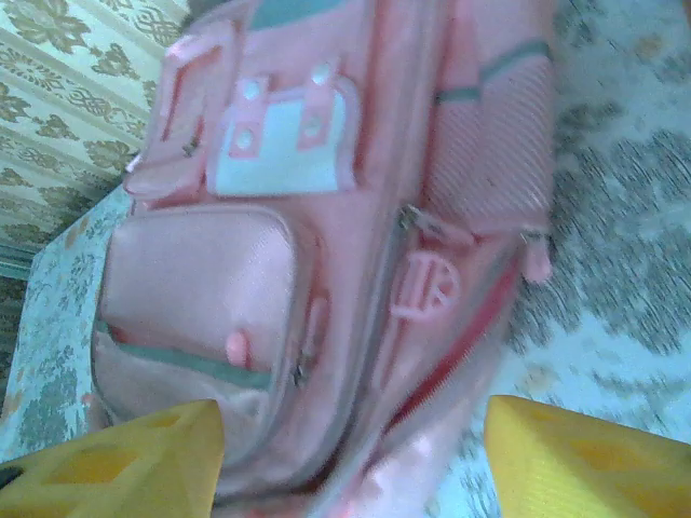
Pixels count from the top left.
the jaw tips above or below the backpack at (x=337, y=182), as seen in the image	below
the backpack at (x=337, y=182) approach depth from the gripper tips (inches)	6.1
